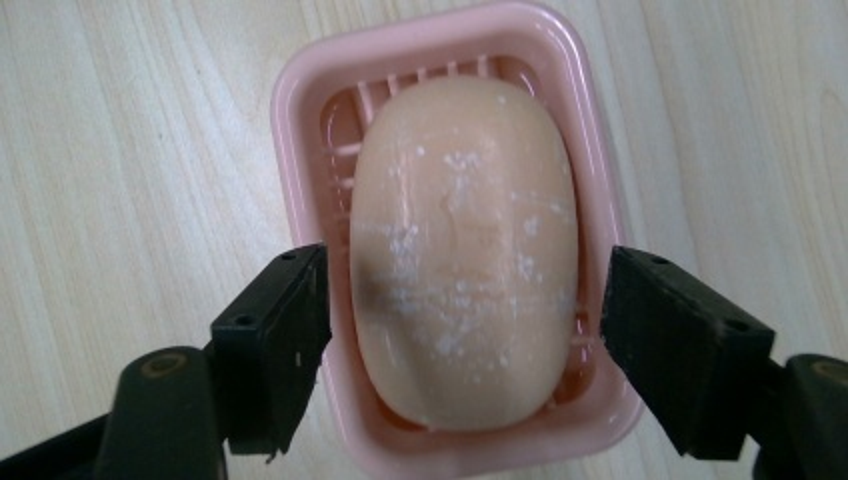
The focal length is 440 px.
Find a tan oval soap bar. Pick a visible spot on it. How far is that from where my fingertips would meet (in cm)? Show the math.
Where the fingertips would meet: pixel (457, 265), depth ≈ 11.2 cm
Tan oval soap bar: pixel (463, 217), depth ≈ 10.2 cm
Forward = object depth - fingertip depth = 10.2 - 11.2 = -1.0 cm
Right of the fingertips ≈ 0.0 cm
Down from the fingertips ≈ -1.2 cm
Straight-line distance = sqrt(forward^2 + right^2 + down^2) = sqrt((-1.0)^2 + 0.0^2 + (-1.2)^2) = 1.6 cm
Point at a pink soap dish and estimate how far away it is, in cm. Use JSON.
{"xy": [507, 41], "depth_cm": 11.5}
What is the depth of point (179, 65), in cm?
14.9
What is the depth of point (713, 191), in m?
0.144
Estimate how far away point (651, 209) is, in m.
0.145
